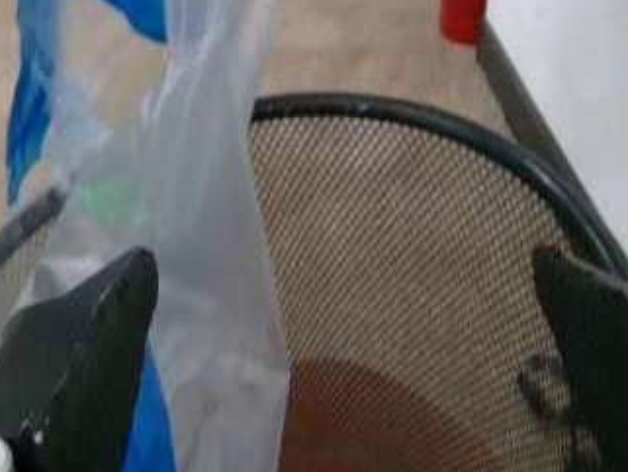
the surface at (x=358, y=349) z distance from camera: 31.7 centimetres
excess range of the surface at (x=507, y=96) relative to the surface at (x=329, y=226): 53.4 centimetres
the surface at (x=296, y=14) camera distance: 116.4 centimetres
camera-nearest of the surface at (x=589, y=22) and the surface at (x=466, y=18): the surface at (x=589, y=22)
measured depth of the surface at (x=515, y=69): 83.1 centimetres
